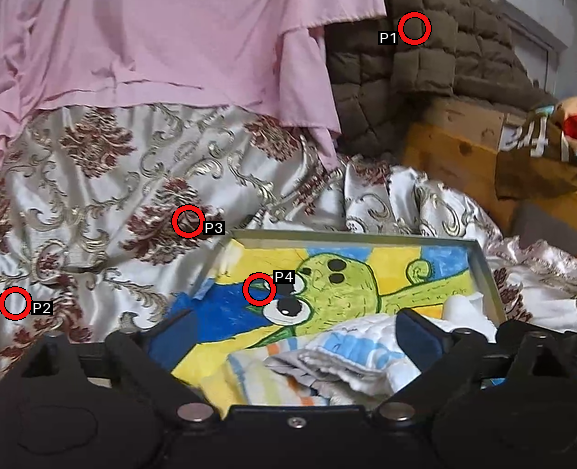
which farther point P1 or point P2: Point P1.
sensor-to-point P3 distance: 511 millimeters.
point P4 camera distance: 426 millimeters.
